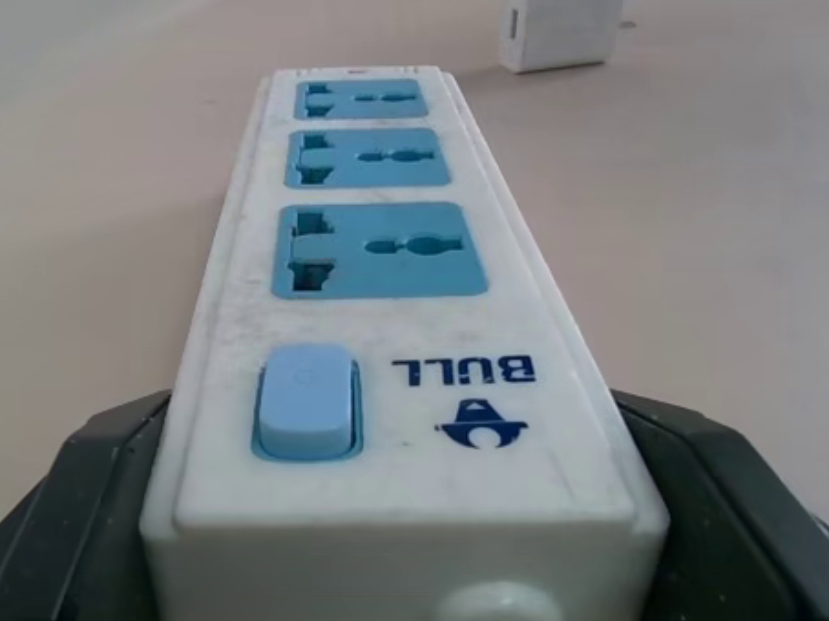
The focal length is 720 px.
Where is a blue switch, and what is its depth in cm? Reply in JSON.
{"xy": [309, 400], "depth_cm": 8.3}
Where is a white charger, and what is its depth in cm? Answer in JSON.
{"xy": [561, 17], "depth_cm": 28.8}
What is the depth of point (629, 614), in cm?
8.1
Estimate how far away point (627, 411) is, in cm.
8.8
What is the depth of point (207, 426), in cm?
8.5
